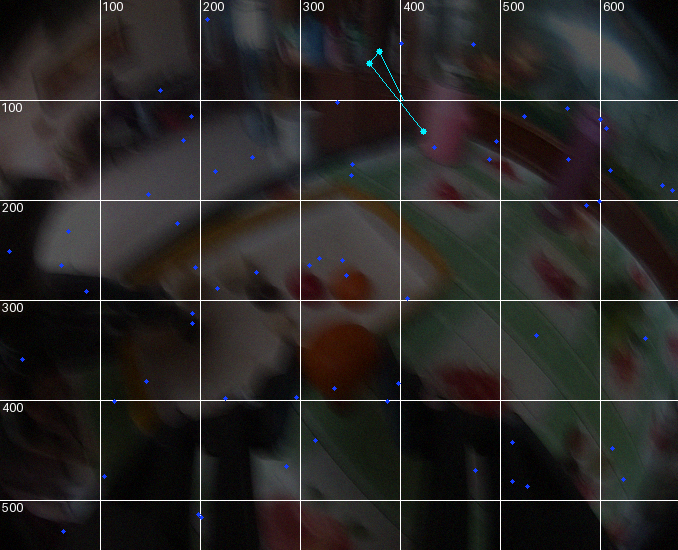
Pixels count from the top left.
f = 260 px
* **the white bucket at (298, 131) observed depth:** 161 cm.
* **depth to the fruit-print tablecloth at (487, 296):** 24 cm.
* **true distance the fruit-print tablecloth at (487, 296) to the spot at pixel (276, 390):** 24 cm.
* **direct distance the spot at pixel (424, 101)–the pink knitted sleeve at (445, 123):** 99 cm.
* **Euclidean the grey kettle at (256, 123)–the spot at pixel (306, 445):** 243 cm.
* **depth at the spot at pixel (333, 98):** 127 cm.
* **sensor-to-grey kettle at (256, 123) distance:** 193 cm.
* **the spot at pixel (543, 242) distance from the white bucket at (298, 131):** 176 cm.
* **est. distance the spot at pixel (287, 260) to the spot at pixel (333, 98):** 146 cm.
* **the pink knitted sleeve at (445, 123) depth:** 34 cm.
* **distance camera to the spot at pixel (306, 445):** 17 cm.
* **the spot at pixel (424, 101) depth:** 103 cm.
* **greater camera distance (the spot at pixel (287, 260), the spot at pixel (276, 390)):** The spot at pixel (287, 260).
